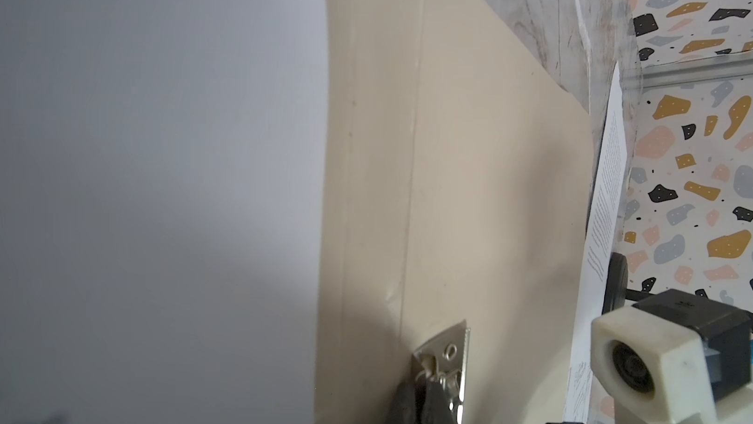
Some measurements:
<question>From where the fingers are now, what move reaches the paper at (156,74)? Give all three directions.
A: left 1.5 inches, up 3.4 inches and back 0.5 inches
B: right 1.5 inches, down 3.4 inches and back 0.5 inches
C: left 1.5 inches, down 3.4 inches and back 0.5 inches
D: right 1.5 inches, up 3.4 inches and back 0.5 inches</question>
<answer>A: left 1.5 inches, up 3.4 inches and back 0.5 inches</answer>
